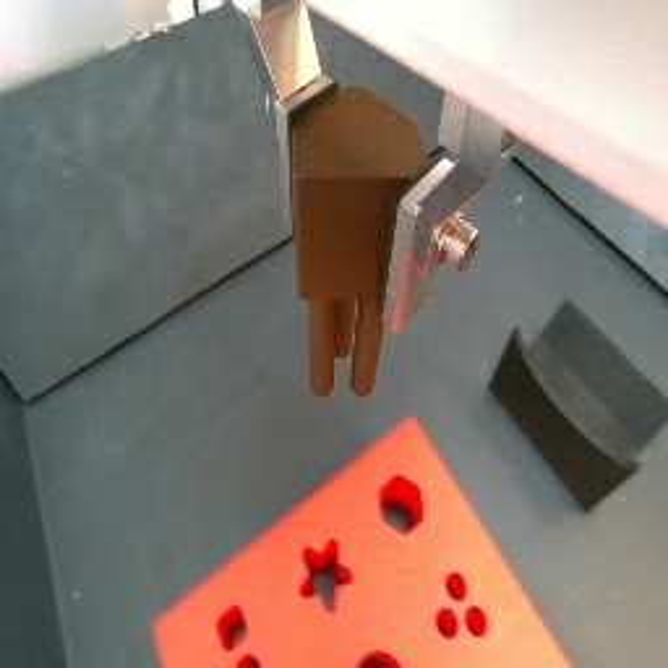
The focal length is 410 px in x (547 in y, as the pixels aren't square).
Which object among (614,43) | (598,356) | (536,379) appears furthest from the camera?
(598,356)

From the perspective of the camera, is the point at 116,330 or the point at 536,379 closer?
the point at 536,379

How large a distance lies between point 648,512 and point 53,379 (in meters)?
0.57

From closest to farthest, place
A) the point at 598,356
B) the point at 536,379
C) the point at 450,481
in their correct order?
the point at 450,481 < the point at 536,379 < the point at 598,356

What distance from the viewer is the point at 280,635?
0.906ft

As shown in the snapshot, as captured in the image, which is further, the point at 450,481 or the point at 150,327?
the point at 150,327

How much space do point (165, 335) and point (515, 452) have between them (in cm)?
37.1

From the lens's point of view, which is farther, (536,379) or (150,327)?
(150,327)

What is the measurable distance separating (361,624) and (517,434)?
0.691ft

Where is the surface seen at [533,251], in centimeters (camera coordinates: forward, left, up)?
(49.5, -25.3, 7.8)

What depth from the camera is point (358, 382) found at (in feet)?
0.62

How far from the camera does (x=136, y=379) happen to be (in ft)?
1.40

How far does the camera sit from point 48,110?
0.39m

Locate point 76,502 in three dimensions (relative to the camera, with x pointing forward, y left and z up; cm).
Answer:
(36.9, 22.7, -11.3)

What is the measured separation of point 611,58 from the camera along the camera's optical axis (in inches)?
2.36

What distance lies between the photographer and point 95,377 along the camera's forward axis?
0.43 metres

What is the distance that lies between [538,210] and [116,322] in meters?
0.52

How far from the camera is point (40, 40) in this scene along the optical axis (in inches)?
26.33

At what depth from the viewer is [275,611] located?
0.926 ft

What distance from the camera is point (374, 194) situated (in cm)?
12.5

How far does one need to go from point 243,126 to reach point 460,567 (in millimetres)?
398

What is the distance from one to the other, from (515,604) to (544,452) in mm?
131

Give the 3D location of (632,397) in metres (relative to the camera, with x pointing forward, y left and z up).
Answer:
(0.380, -0.288, -0.043)
